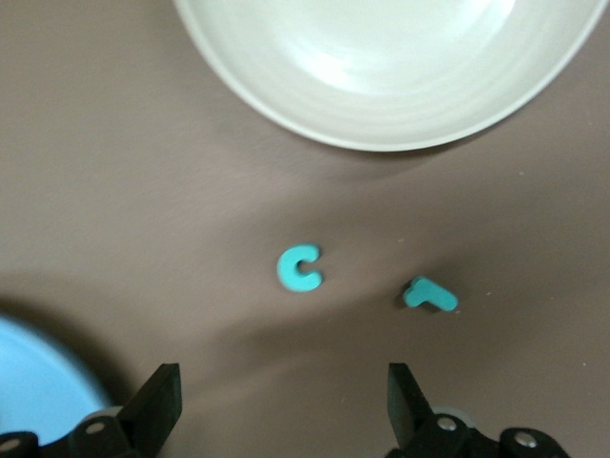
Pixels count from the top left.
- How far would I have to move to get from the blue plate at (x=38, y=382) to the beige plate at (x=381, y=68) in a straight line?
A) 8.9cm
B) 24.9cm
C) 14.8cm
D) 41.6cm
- B) 24.9cm
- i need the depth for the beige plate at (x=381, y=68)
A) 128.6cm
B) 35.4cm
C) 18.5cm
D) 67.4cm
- C) 18.5cm
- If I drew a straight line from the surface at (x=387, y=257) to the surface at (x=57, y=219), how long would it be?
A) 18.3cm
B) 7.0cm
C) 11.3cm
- A) 18.3cm
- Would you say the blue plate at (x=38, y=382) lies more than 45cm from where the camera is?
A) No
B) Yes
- A) No
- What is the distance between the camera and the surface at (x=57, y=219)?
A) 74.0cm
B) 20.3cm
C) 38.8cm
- B) 20.3cm
